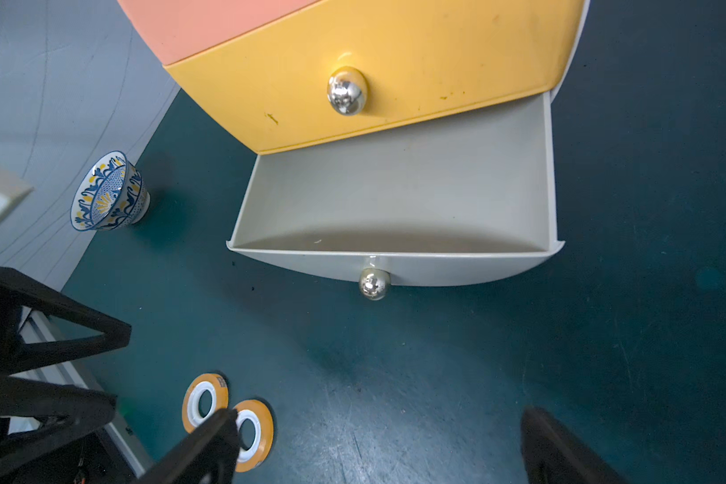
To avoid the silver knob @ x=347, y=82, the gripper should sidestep right.
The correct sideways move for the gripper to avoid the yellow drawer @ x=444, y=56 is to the left.
